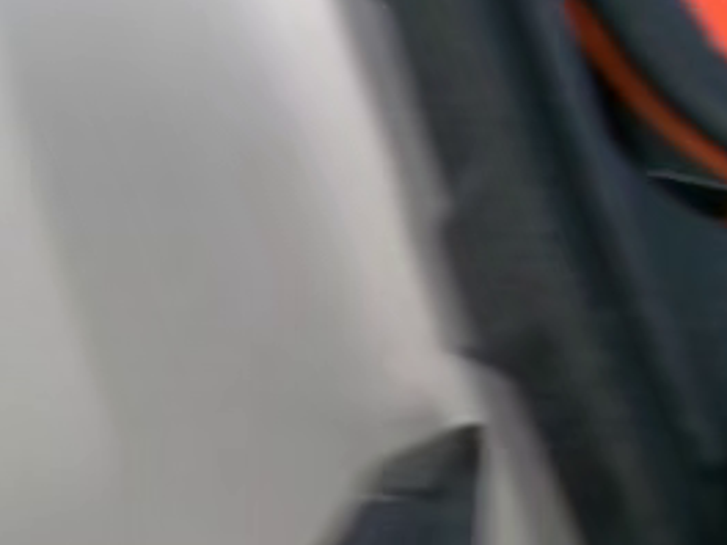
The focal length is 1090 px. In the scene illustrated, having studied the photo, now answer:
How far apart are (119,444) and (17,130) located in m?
0.033

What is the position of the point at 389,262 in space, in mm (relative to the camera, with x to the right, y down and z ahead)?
(3, -1, 119)

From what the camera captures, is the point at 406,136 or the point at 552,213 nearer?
the point at 552,213

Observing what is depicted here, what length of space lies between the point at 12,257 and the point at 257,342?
2.4 centimetres

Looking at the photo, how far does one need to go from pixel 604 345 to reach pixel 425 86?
0.035 metres

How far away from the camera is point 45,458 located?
0.342 feet

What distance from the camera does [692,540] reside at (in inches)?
3.45

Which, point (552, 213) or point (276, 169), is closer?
point (552, 213)

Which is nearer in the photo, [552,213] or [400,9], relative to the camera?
[552,213]

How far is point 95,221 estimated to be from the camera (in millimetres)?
114

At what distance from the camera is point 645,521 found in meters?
0.090

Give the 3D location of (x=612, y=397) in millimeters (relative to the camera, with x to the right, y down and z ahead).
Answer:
(21, 11, 90)

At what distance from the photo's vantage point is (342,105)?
0.125 m

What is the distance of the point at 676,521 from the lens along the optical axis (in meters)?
0.088

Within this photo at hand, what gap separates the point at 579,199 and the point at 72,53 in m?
0.056

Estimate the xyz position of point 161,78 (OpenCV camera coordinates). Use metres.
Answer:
(-0.020, -0.020, 0.121)

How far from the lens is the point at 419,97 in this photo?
118 mm

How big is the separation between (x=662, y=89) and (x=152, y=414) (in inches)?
2.24

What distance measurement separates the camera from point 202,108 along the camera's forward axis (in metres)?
0.121

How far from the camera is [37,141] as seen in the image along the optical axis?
0.379 ft
